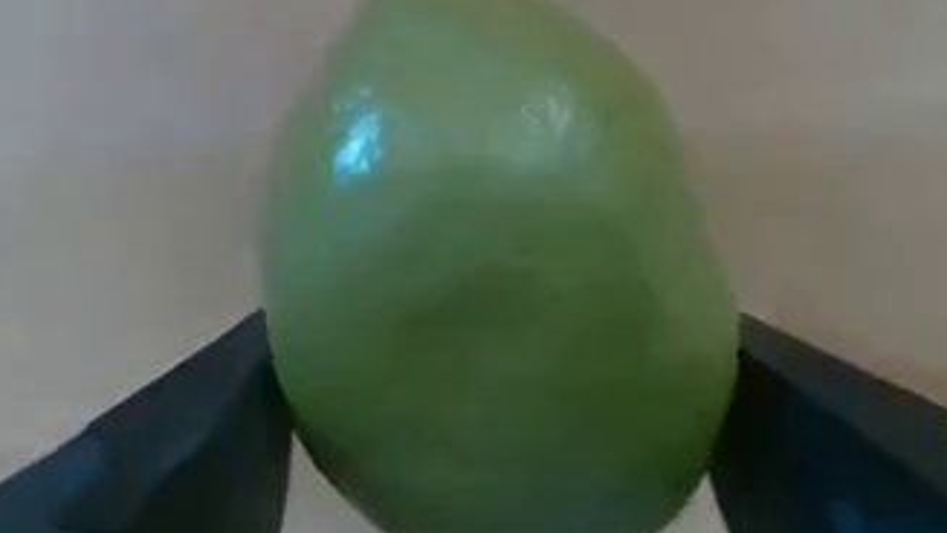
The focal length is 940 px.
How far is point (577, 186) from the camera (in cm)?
8.0
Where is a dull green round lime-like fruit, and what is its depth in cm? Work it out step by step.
Position in the image: (505, 325)
Edges: (273, 341), (695, 198)
Size in the image = sqrt((695 - 273)^2 + (341 - 198)^2) = 446 px
True size: about 4.2 cm
Distance from the camera = focal length * true size / size in the image = 940 * 4.2 / 446 = 8.9 cm
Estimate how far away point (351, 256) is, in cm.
8.3
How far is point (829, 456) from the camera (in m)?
0.077
